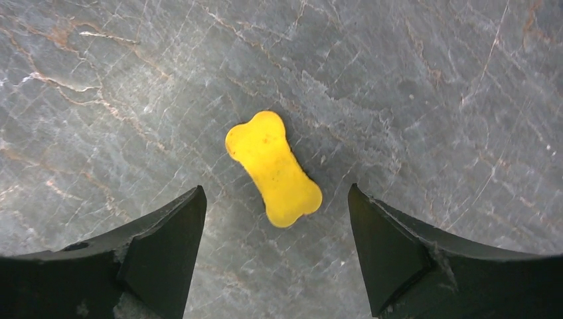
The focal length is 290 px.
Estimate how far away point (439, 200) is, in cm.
21.2
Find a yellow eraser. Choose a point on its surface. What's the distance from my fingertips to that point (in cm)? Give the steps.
Where the fingertips would meet: pixel (277, 192), depth ≈ 15.0 cm
Yellow eraser: pixel (257, 145), depth ≈ 17.6 cm
Forward = object depth - fingertip depth = 17.6 - 15.0 = 2.6 cm
Right of the fingertips ≈ -1.2 cm
Down from the fingertips ≈ -2.6 cm
Total distance = √(forward² + right² + down²) = √(2.6² + (-1.2)² + (-2.6)²) = 3.9 cm
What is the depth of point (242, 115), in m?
0.190
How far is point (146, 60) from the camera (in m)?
0.179
